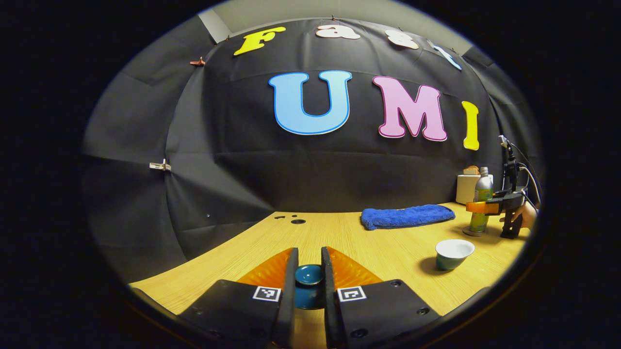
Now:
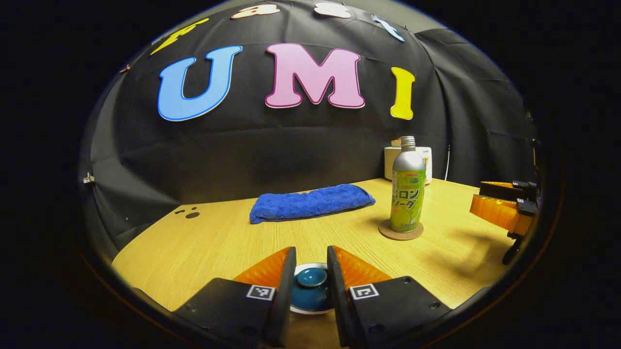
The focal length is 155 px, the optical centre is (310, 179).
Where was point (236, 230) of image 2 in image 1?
[357, 234]
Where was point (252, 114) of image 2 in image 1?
[367, 139]
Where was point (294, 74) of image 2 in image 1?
[398, 109]
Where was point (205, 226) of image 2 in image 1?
[322, 231]
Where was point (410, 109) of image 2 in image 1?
[477, 141]
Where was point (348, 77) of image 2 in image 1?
[434, 113]
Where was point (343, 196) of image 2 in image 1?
[433, 212]
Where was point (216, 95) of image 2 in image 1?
[338, 117]
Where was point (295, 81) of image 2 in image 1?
[399, 114]
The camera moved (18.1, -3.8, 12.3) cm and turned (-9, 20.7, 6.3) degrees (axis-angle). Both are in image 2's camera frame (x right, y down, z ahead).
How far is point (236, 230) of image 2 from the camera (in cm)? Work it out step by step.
Match in image 1: (357, 234)
Lens distortion: too large to triangulate
Depth: about 34.0 cm
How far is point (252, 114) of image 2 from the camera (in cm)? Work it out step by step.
Match in image 1: (367, 139)
Lens distortion: too large to triangulate
Depth: about 43.5 cm
